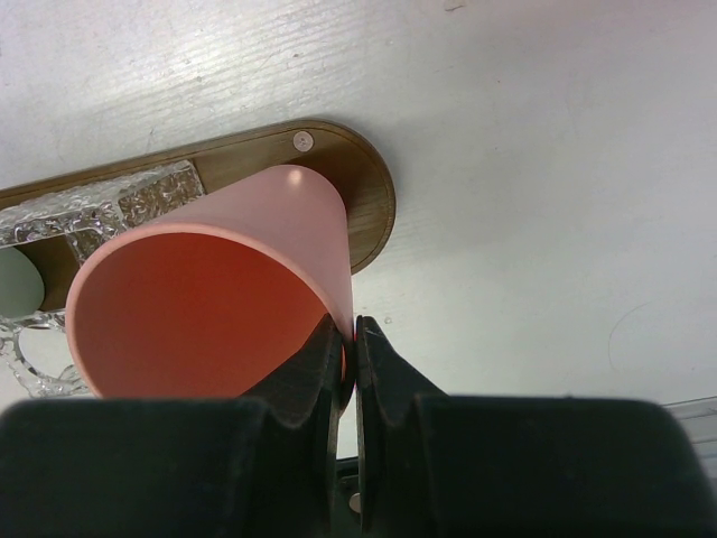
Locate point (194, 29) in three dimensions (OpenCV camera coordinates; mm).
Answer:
(-92, -136, 249)

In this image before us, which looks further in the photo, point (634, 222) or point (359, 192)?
point (634, 222)

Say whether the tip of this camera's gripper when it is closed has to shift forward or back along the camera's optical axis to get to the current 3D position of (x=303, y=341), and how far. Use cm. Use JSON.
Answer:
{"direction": "forward", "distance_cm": 4.1}

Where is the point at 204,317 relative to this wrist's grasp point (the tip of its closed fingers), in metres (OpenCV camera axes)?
(-0.060, 0.002, 0.034)

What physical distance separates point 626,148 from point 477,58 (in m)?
0.105

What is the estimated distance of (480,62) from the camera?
0.810ft

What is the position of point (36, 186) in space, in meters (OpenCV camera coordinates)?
(-0.200, -0.050, 0.272)

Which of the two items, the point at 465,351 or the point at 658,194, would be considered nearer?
the point at 658,194

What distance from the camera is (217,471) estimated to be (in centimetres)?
3.1

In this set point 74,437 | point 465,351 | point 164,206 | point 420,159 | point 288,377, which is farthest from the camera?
point 465,351

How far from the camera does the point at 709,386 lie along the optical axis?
333 mm

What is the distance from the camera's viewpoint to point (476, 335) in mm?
326

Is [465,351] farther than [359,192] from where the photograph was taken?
Yes

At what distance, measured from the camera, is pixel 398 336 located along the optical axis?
0.332 m

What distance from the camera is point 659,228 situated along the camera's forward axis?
28.1cm

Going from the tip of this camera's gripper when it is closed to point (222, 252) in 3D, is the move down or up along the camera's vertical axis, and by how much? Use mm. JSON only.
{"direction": "up", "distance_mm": 26}

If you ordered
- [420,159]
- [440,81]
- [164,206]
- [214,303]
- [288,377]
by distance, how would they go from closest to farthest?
[288,377]
[214,303]
[164,206]
[440,81]
[420,159]

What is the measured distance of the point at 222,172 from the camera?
0.257m

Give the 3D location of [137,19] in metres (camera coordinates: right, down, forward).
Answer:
(-0.125, -0.141, 0.249)

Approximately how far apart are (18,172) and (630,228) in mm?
407

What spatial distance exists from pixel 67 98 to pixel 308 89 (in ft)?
0.497

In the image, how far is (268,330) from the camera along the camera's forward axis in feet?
0.649

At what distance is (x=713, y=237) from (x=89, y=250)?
40.4cm

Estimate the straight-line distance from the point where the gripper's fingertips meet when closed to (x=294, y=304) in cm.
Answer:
6.7

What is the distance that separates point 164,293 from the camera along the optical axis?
6.54 inches

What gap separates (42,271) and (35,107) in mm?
107
